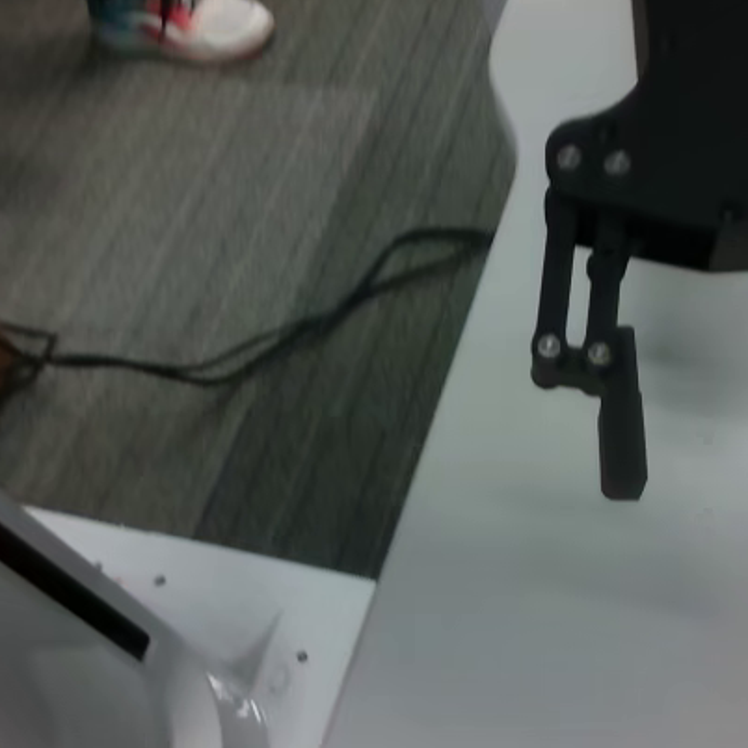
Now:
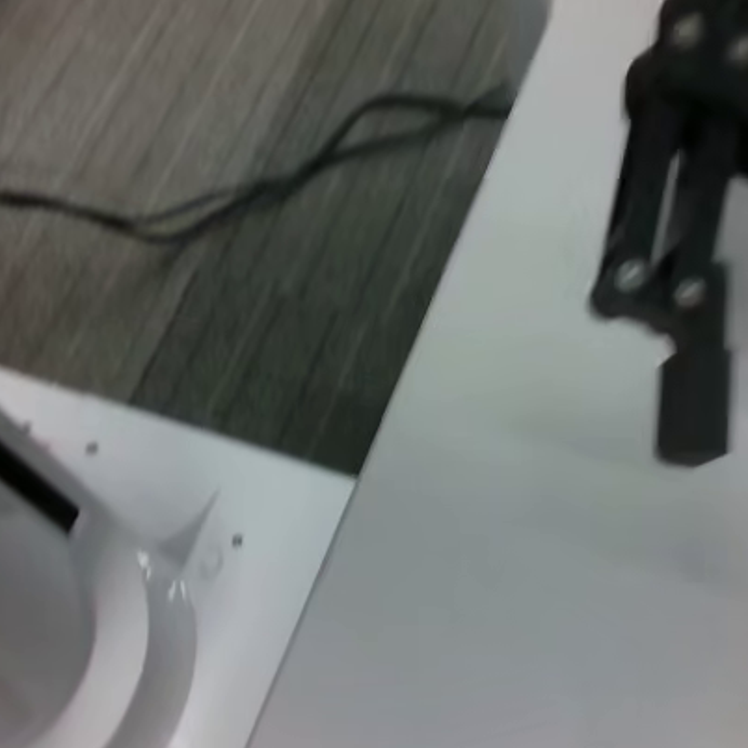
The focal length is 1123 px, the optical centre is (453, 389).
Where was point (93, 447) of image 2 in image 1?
[161, 580]
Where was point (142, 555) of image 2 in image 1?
[213, 678]
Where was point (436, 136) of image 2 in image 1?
[464, 263]
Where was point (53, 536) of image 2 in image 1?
[127, 666]
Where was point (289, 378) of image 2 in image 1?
[342, 502]
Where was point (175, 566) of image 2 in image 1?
[245, 686]
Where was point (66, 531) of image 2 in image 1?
[138, 659]
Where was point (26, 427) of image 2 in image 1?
[98, 566]
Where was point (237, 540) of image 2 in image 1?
[302, 656]
